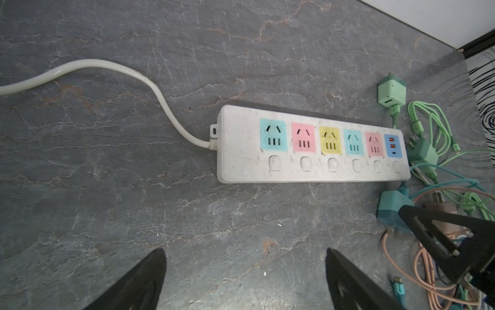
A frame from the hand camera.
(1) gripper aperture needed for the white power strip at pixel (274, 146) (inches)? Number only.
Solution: 3.0
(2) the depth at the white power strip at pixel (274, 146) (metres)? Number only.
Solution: 0.197
